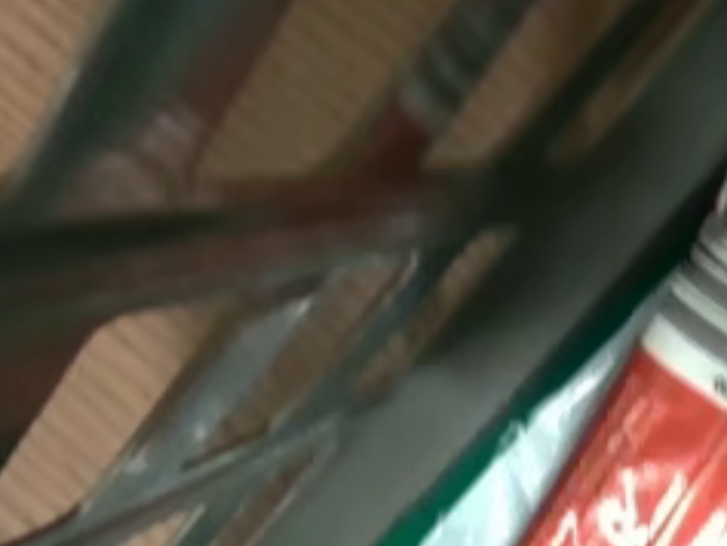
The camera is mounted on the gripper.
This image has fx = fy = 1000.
distance camera point (685, 532)
Answer in a sentence. -> Point (685, 532) sits 4.0 inches from the camera.
depth of point (274, 412)
Answer in a sentence. -> From the lens, point (274, 412) is about 3.9 inches away.
How much distance separates the camera from point (529, 200)? Answer in a sentence. -> Point (529, 200) lies at roughly 4.0 inches from the camera.
Based on this photo, what's the distance between point (651, 535) and point (529, 200)? Answer in a sentence. -> The segment joining point (651, 535) and point (529, 200) has a length of 1.5 inches.
